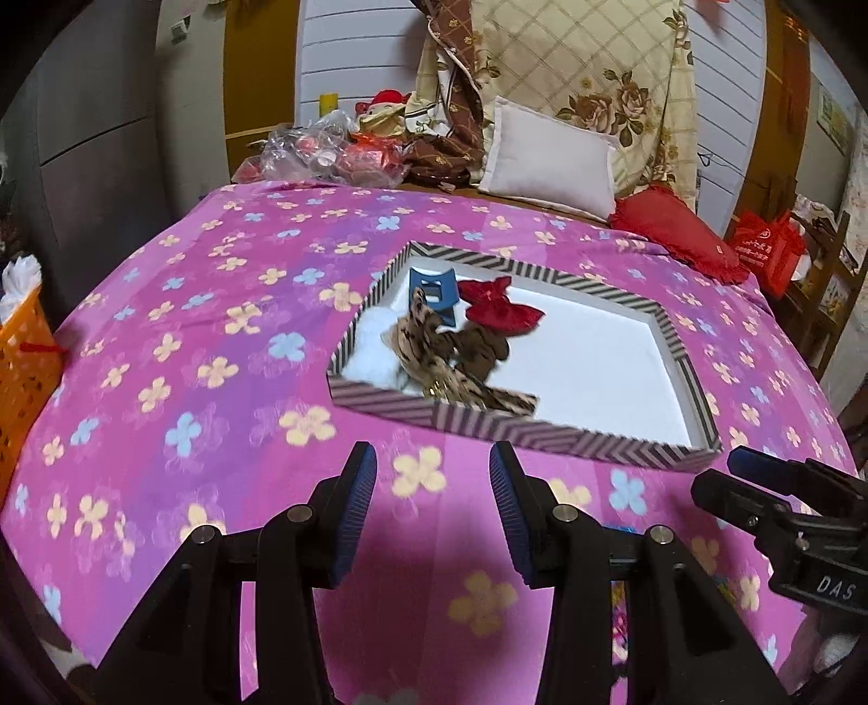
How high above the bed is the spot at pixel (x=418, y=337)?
About 4.9 cm.
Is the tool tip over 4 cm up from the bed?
Yes.
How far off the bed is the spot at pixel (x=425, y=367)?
About 2.8 cm.
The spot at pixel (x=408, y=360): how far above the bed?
About 3.3 cm.
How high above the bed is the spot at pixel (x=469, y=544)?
About 0.0 cm.
